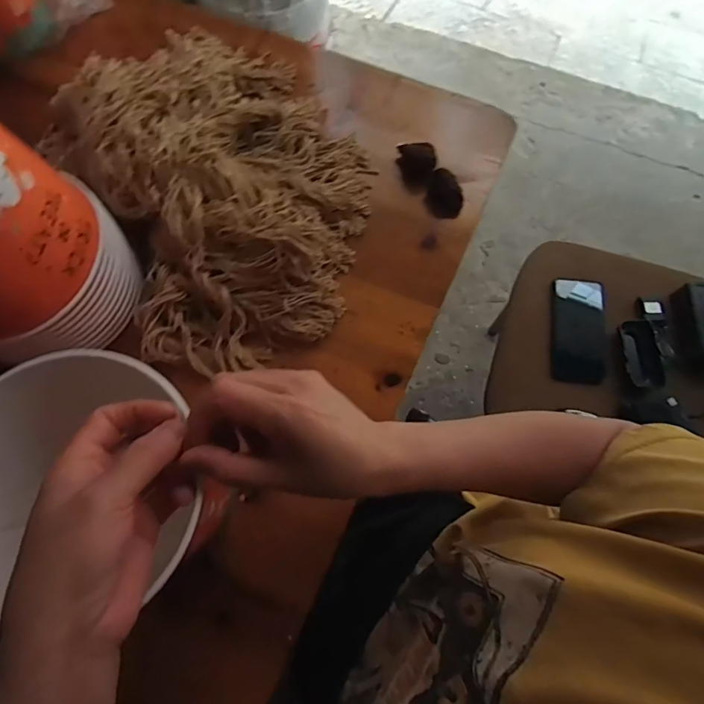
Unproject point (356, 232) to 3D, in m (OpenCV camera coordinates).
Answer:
(0.004, -0.120, 0.452)

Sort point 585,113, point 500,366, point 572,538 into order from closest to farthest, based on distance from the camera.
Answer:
point 572,538, point 500,366, point 585,113

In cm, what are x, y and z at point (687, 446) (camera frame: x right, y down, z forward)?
(22.1, 6.2, 29.7)

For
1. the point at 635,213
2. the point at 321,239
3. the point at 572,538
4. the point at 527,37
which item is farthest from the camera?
the point at 527,37

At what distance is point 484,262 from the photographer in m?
1.199

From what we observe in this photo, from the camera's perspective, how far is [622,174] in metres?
1.215

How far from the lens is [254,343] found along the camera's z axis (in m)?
0.418

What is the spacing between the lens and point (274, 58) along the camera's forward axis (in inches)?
20.50

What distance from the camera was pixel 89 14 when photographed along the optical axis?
0.542 m

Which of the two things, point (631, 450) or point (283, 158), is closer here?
point (631, 450)

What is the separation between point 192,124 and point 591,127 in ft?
4.432

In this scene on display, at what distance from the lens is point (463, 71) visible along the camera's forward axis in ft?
4.673

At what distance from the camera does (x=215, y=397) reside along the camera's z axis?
0.790 ft

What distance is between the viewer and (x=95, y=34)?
0.564m

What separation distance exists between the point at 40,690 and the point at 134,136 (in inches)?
15.79

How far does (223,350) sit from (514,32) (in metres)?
1.793

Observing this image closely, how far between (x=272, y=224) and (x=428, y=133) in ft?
0.756

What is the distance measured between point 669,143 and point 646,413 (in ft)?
3.307

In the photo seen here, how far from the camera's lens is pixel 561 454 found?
1.076ft

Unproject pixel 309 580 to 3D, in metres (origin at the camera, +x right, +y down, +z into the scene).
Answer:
(-0.035, 0.189, 0.372)

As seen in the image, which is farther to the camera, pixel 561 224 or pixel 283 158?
pixel 561 224

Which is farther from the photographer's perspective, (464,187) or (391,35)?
(391,35)

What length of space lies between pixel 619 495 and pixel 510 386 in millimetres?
413
